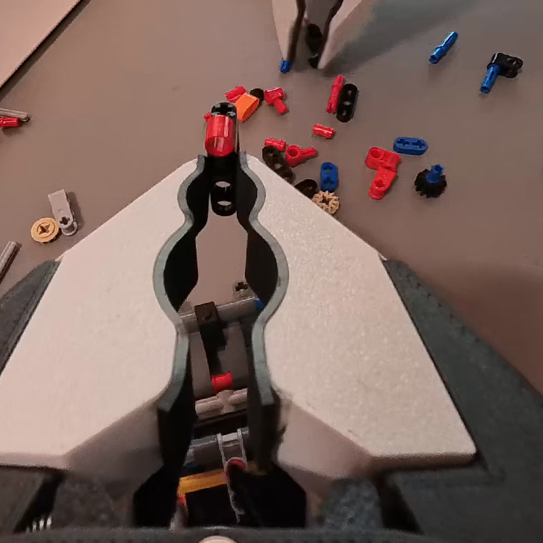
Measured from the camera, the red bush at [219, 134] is 128 millimetres away.
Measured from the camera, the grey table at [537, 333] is 223 millimetres away.
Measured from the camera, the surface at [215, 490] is 183 millimetres away.
